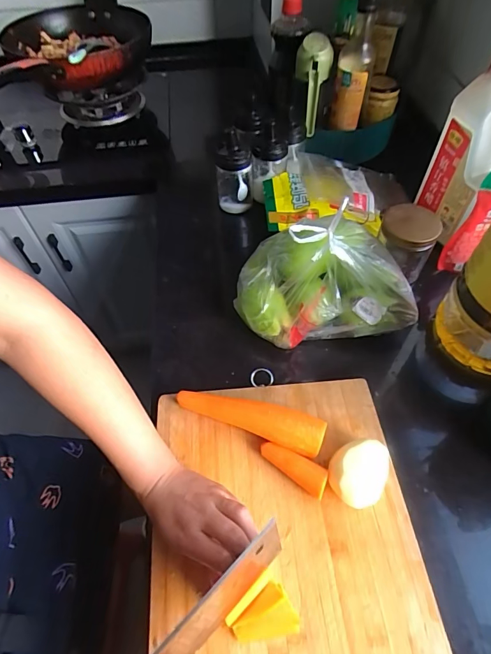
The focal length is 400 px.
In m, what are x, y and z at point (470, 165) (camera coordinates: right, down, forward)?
(0.335, -0.240, 0.586)

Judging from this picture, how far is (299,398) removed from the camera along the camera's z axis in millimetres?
497

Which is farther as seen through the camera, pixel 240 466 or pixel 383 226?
pixel 383 226

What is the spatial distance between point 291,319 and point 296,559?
0.274 meters

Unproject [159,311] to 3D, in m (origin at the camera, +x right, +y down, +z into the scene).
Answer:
(-0.123, -0.022, 0.567)

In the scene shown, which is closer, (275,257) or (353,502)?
(353,502)

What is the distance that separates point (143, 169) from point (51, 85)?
241 millimetres

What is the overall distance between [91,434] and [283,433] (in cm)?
19.8

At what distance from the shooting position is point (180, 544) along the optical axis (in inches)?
14.14

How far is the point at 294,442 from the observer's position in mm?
436

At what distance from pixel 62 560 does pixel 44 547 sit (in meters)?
0.028

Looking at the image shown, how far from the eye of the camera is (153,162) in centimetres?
78.7

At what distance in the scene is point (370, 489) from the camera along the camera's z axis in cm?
40.6

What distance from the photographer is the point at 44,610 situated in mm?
444

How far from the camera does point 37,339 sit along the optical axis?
1.047ft

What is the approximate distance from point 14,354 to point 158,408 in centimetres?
20.3

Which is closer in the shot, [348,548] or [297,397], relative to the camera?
[348,548]

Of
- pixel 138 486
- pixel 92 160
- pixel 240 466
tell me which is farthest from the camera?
pixel 92 160

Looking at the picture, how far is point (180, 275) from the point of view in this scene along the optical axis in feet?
2.053

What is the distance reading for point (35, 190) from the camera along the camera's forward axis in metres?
0.811

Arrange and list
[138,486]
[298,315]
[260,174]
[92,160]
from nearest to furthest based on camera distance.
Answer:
[138,486], [298,315], [260,174], [92,160]

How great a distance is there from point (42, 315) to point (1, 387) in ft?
4.259

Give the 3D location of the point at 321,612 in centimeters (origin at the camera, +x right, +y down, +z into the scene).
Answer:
(7.2, 27.0, 37.3)
